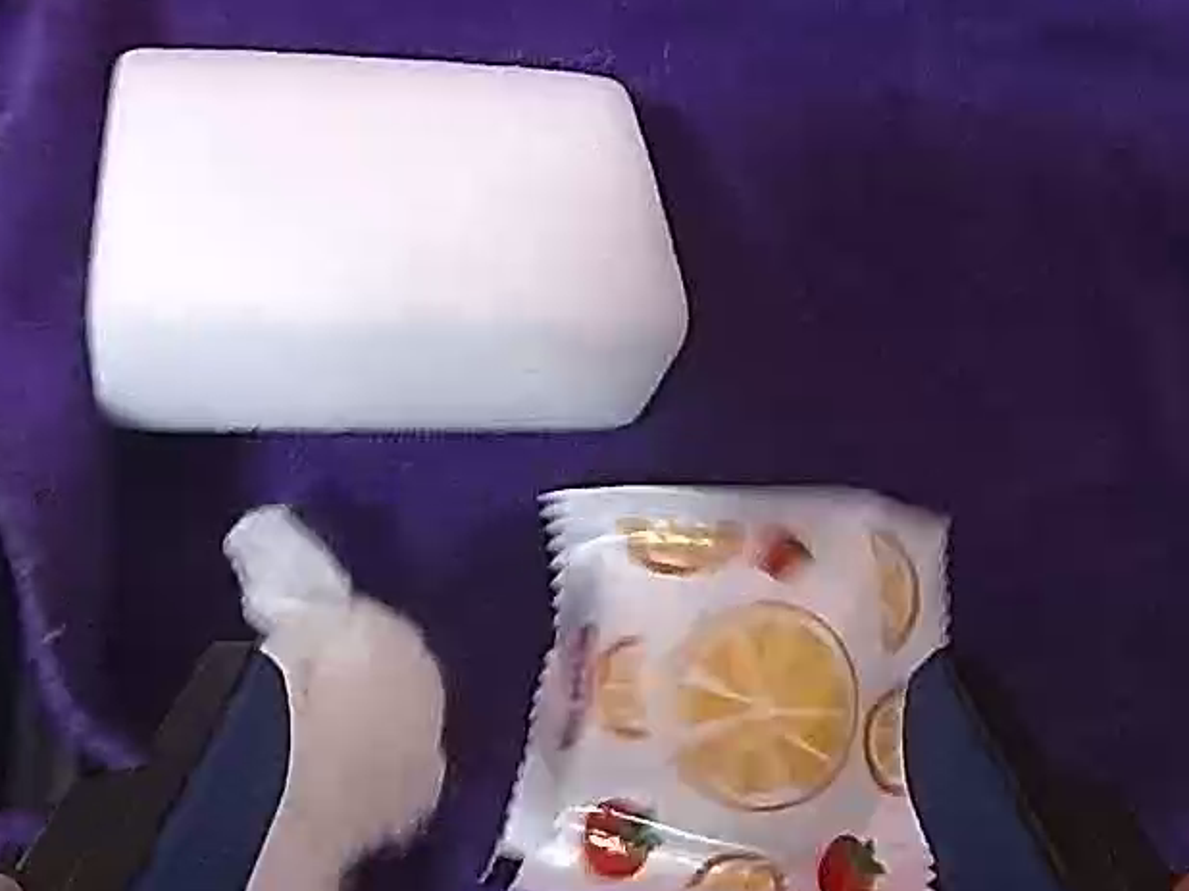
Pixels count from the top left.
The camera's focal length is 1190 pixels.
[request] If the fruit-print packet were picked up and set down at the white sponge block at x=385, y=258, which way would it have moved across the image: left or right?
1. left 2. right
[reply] 1
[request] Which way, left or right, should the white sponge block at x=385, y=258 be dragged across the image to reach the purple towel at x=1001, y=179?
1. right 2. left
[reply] 1
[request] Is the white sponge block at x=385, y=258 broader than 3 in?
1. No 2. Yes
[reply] 1
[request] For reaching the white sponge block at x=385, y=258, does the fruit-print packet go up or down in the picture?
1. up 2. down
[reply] 1
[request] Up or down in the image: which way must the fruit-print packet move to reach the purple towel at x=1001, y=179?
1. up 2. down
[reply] 1
